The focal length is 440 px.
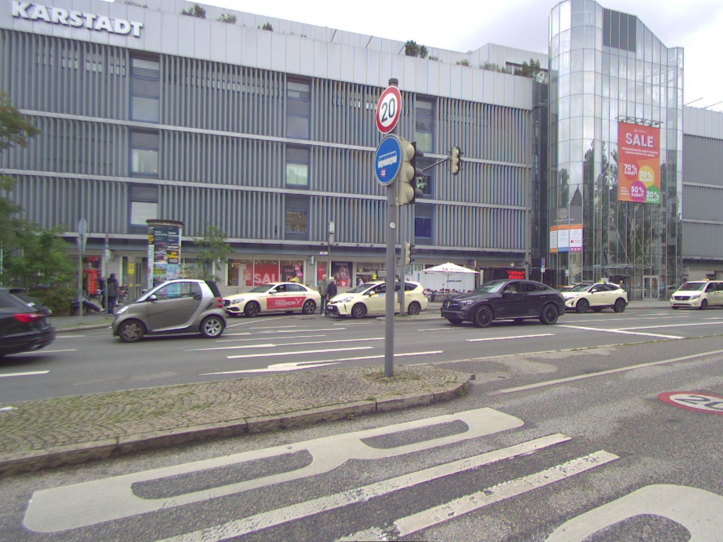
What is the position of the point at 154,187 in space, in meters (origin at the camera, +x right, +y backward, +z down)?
(-15.52, -34.54, -6.03)

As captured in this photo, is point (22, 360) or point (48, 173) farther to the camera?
point (48, 173)

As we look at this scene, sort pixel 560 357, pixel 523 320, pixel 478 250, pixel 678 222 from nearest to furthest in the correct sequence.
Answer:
pixel 560 357 → pixel 523 320 → pixel 478 250 → pixel 678 222

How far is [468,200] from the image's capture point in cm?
4048

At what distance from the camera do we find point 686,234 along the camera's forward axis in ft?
157

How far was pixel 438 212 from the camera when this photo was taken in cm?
3976

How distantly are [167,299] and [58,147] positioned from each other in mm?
28350

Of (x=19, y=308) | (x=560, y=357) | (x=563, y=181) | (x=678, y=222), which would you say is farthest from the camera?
(x=678, y=222)

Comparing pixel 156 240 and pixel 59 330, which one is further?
pixel 156 240

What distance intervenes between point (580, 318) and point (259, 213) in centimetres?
2677

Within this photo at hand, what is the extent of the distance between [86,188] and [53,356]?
28611 millimetres

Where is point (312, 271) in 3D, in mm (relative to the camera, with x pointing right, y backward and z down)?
(-4140, -38586, 67)

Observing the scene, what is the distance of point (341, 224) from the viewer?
1505 inches

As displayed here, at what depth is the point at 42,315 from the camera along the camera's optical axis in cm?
818

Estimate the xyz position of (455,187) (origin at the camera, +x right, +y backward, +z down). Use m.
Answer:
(8.80, -41.05, -7.48)

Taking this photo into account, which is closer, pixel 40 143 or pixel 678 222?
pixel 40 143

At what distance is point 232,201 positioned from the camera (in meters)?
35.3

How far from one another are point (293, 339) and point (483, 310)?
273 inches

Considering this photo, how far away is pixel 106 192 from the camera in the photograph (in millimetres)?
33543

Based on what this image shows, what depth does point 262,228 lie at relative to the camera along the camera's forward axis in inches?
1411

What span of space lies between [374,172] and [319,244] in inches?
1256

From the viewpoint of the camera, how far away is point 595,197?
125 ft

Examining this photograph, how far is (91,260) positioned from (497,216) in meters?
34.0
